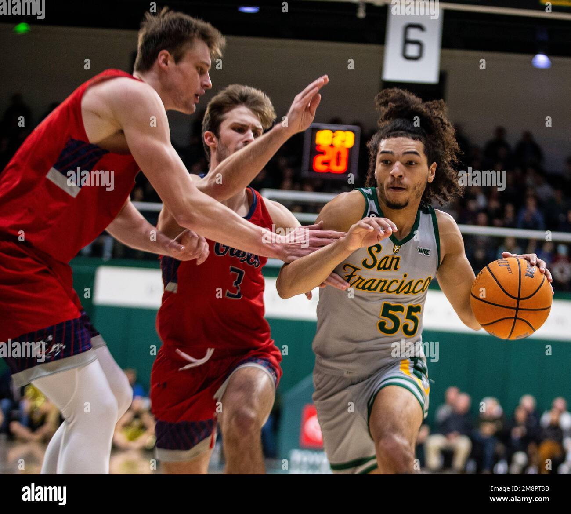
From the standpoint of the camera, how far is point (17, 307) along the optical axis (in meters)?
3.05

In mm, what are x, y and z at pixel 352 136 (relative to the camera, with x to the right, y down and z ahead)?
(884, -1605, 9484)

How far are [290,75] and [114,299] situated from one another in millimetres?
7058

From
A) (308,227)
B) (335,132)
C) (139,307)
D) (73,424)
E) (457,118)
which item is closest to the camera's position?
(73,424)

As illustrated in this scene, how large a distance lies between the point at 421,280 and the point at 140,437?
7492 mm

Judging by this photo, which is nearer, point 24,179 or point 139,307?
point 24,179

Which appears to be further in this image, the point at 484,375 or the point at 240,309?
the point at 484,375

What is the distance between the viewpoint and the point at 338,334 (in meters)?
4.14

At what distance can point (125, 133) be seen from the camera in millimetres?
3160

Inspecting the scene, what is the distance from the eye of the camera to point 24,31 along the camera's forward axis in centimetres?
1605

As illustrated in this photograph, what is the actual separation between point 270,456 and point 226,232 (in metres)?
7.87

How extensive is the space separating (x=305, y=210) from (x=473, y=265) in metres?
2.87

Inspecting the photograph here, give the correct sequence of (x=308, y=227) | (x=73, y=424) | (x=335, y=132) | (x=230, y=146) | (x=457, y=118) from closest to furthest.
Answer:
1. (x=73, y=424)
2. (x=308, y=227)
3. (x=230, y=146)
4. (x=335, y=132)
5. (x=457, y=118)

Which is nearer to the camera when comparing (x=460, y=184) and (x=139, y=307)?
(x=460, y=184)

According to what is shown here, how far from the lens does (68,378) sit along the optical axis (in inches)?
121

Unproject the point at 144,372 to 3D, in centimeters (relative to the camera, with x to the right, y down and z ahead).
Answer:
(-233, 191, 1182)

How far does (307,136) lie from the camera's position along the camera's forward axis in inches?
384

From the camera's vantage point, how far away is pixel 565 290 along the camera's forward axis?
1125 centimetres

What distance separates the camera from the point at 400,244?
413 centimetres

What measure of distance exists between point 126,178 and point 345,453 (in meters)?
1.95

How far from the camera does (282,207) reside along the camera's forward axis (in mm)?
4617

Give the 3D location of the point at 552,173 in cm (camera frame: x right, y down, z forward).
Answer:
(578, -181, 1544)

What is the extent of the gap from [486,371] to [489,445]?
1.42 meters
